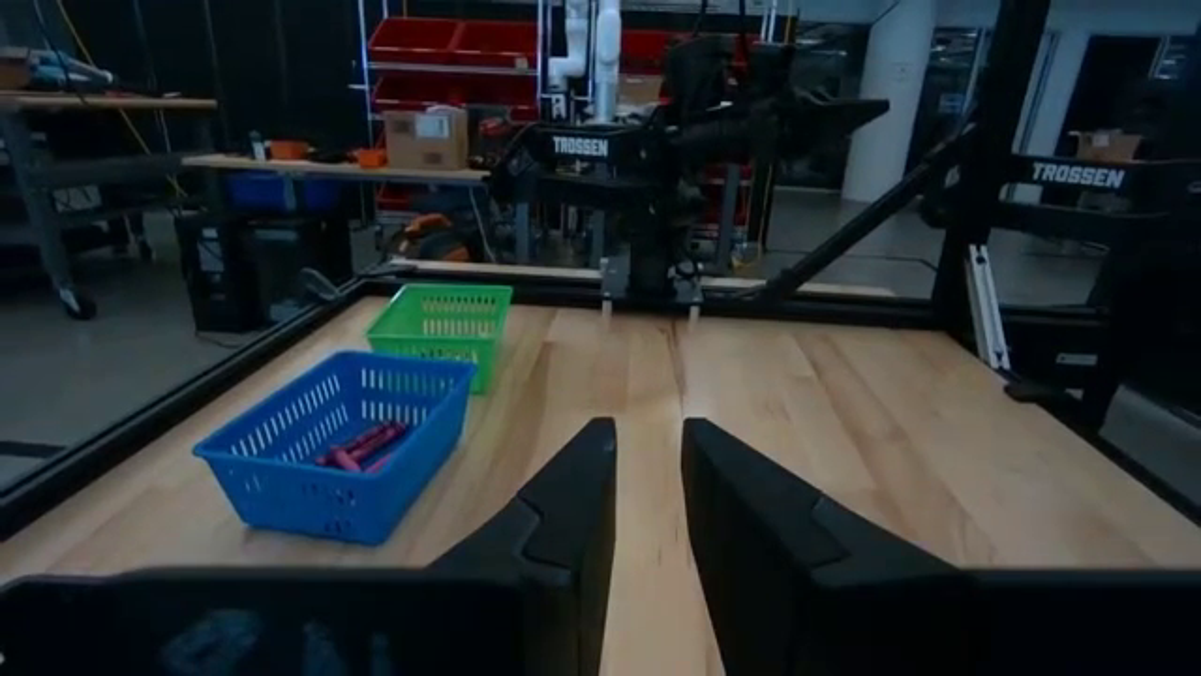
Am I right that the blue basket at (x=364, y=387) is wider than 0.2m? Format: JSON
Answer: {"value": false}
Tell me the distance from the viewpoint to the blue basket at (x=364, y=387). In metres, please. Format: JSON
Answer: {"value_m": 0.462}
